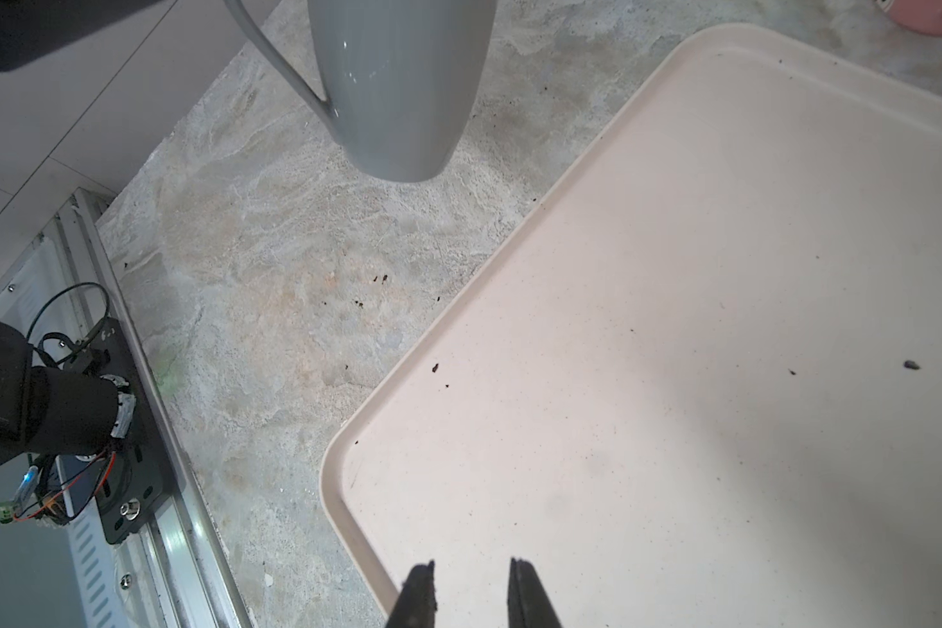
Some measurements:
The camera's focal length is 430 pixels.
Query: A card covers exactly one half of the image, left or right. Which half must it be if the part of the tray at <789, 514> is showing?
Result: left
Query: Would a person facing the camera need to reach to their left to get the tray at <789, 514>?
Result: yes
